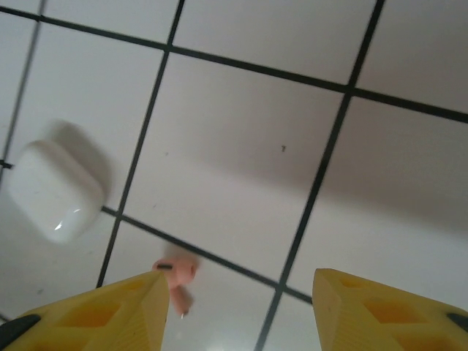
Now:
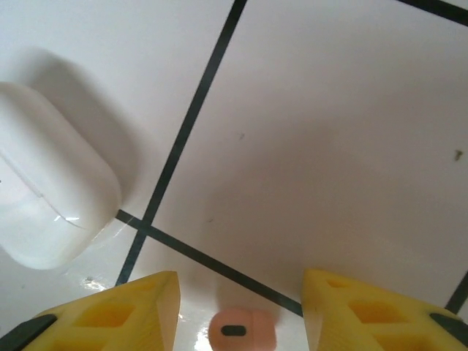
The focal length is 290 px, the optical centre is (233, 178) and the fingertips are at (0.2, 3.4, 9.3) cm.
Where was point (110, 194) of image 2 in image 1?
[97, 198]
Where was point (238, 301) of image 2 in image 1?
[175, 253]
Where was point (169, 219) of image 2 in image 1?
[132, 208]
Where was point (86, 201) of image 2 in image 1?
[84, 202]
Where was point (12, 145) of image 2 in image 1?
[44, 173]
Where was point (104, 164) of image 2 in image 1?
[93, 179]
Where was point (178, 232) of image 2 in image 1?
[138, 216]
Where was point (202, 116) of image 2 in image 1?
[145, 144]
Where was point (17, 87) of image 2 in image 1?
[46, 142]
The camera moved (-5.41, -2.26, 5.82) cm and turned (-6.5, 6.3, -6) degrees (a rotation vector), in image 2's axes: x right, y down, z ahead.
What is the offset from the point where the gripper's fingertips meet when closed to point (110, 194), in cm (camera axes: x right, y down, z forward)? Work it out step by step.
In image 1: (97, 198)
Lens distortion: small
With the camera's turn undone = (97, 198) rotated by (6.5, -6.3, 6) degrees = (56, 148)
Shift in x = 56 - 110 = -54 px
Pixels from centre = 56 - 233 = -177 px
Depth = (focal length * move right - pixels from centre * move ahead) / shift = (290 * (-5.41) - (-177) * 5.82) / (-54) = (-1568.9 - (-1030.14)) / (-54) = -538.76 / (-54) = 10.0 cm
Right of the camera = (x - centre x) * depth / focal length = (110 - 233) * 10.0 / 290 = -4.2 cm
Down from the camera = (y - centre y) * depth / focal length = (194 - 178) * 10.0 / 290 = 0.6 cm
From the fingertips = (right, down, depth) - fingertips = (-4.2, 0.6, 10.0) - (0.2, 3.4, 9.3) = (-4.4, -2.8, 0.7) cm
Between the fingers? no
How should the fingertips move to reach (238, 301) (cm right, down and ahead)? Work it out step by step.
In image 1: (175, 253)
Lens distortion: small
With the camera's turn undone = (175, 253) rotated by (6.5, -6.3, 6) degrees = (137, 212)
Shift in x = 137 - 238 = -101 px
Pixels from centre = 137 - 233 = -96 px
Depth = (focal length * move right - pixels from centre * move ahead) / shift = (290 * (-5.41) - (-96) * 5.82) / (-101) = (-1568.9 - (-558.72)) / (-101) = -1010.18 / (-101) = 10.0 cm
Right of the camera = (x - centre x) * depth / focal length = (238 - 233) * 10.0 / 290 = 0.2 cm
Down from the camera = (y - centre y) * depth / focal length = (301 - 178) * 10.0 / 290 = 4.2 cm
From the fingertips = (right, down, depth) - fingertips = (0.2, 4.2, 10.0) - (0.2, 3.4, 9.3) = (0.0, 0.8, 0.7) cm
Between the fingers? maybe
